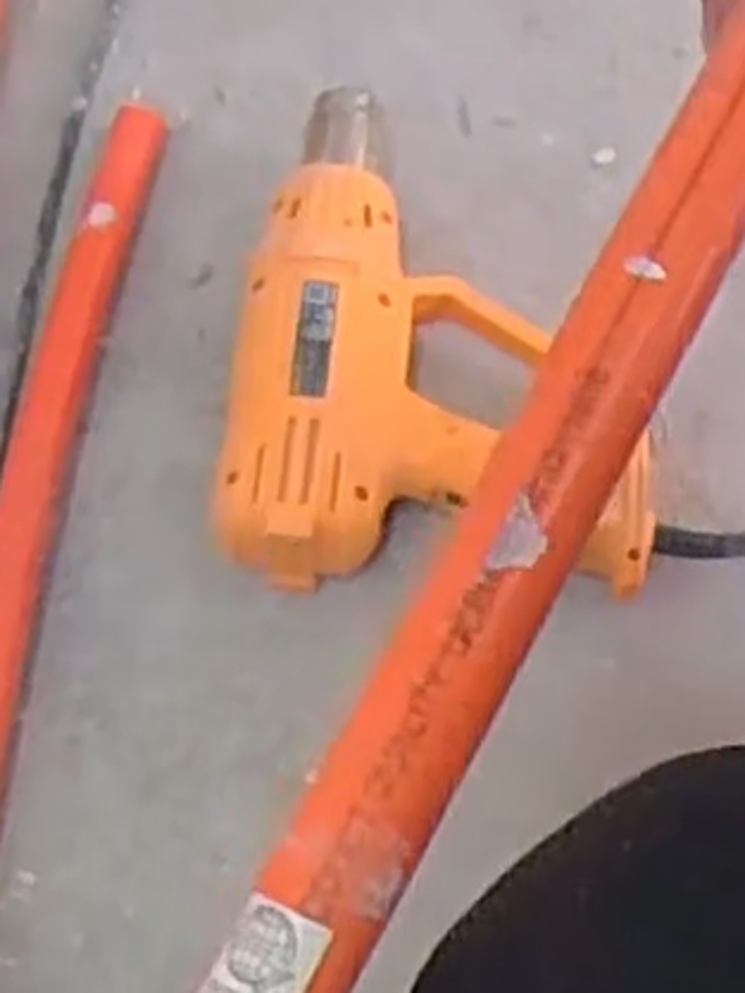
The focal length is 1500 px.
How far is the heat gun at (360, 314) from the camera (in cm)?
68.2
